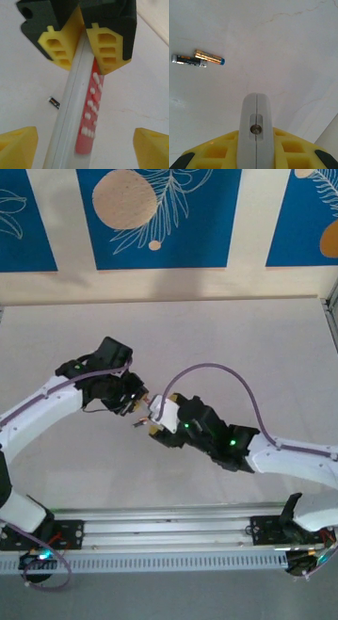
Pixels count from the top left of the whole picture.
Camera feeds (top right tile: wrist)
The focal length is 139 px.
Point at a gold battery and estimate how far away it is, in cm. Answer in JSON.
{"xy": [209, 57], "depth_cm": 18.7}
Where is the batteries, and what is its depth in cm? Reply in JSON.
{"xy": [198, 61], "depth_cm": 18.1}
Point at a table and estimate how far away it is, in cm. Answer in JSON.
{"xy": [307, 52], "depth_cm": 30.5}
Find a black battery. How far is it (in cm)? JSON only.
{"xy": [186, 59], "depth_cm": 17.2}
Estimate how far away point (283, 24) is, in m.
0.24
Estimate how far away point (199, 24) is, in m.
0.17
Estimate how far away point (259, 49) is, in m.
0.23
